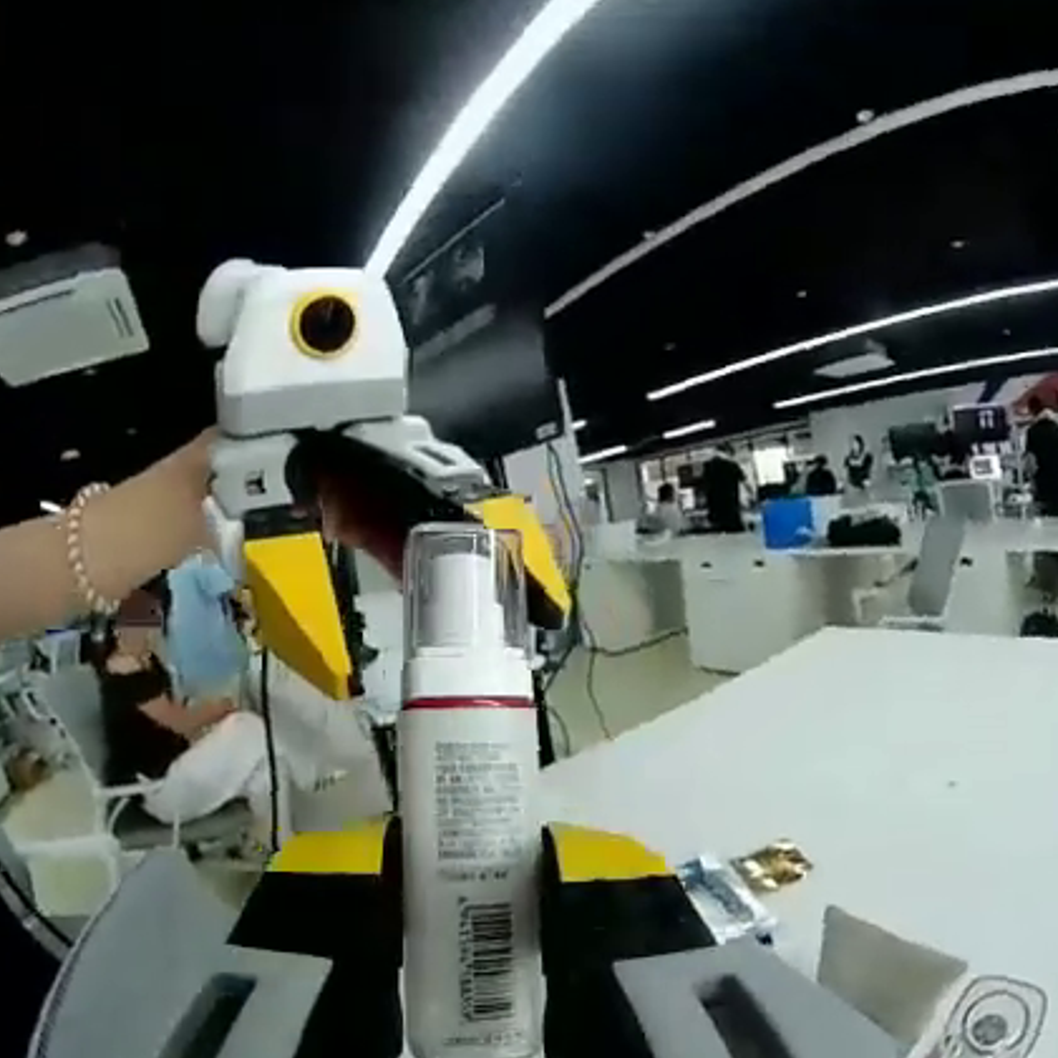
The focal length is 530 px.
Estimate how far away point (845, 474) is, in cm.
450.8
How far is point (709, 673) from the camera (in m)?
2.981
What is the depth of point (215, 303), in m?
0.181
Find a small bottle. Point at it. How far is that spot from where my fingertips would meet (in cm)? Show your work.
Where the fingertips would meet: pixel (520, 809), depth ≈ 12.8 cm
Small bottle: pixel (469, 741), depth ≈ 10.7 cm
Ahead = object depth - fingertip depth = 10.7 - 12.8 = -2.1 cm
Right of the fingertips ≈ -1.3 cm
Down from the fingertips ≈ -2.4 cm
Straight-line distance = √(ahead² + right² + down²) = √((-2.1)² + (-1.3)² + (-2.4)²) = 3.4 cm
